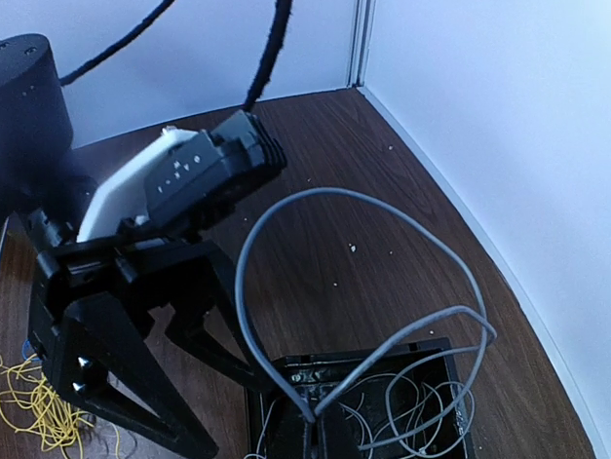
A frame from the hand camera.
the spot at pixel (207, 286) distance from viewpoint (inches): 6.7
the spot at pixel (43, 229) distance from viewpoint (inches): 5.4
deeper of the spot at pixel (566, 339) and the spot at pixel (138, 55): spot at pixel (138, 55)
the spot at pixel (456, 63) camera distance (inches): 15.8
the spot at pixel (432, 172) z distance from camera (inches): 19.7
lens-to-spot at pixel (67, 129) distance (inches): 5.3
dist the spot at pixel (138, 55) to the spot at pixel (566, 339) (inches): 31.4
